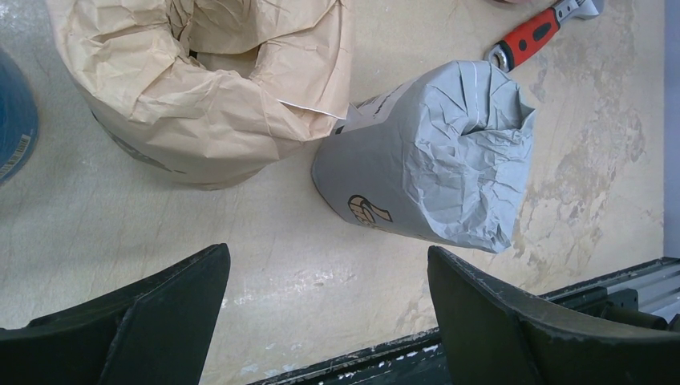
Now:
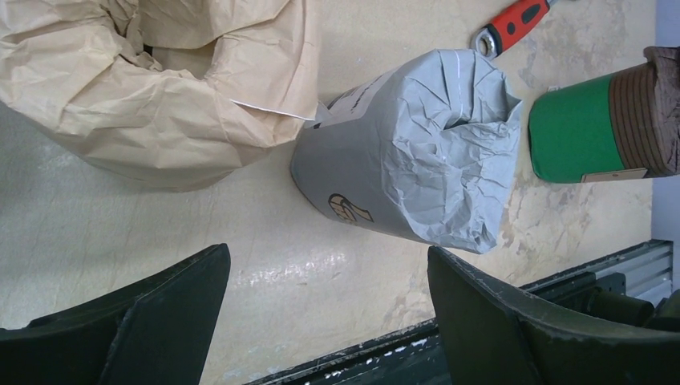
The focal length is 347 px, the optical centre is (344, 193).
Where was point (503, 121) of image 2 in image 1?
[517, 129]
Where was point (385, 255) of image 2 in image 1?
[399, 260]
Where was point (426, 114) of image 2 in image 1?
[445, 119]
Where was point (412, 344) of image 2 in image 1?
[424, 350]
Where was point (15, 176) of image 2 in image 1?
[62, 169]
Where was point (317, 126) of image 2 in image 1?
[339, 131]
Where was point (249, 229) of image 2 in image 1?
[271, 229]
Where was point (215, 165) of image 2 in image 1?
[255, 157]
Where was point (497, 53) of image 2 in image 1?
[509, 68]
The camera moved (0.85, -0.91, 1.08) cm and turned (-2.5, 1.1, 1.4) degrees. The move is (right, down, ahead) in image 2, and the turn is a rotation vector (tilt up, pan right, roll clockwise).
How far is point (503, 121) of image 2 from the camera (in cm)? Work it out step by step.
In image 1: (517, 129)
Lens distortion: small
With the camera's turn undone = (517, 129) rotated by (2.5, -1.1, -1.4) degrees = (509, 110)
Disparity in y = 110 - 121 = -11 px
Pixels from centre = 110 - 193 = -83 px
Depth = (focal length * move down - pixels from centre * move ahead) / disparity = (347 * (-0.91) - (-83) * 1.08) / (-11) = (-315.77 - (-89.64)) / (-11) = -226.13 / (-11) = 20.6 cm
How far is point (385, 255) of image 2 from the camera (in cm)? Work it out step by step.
In image 1: (399, 260)
Lens distortion: small
With the camera's turn undone = (399, 260) rotated by (2.5, -1.1, -1.4) degrees = (393, 243)
Disparity in y = 243 - 255 = -12 px
Pixels from centre = 243 - 193 = 50 px
Depth = (focal length * move down - pixels from centre * move ahead) / disparity = (347 * (-0.91) - 50 * 1.08) / (-12) = (-315.77 - 54) / (-12) = -369.77 / (-12) = 30.8 cm
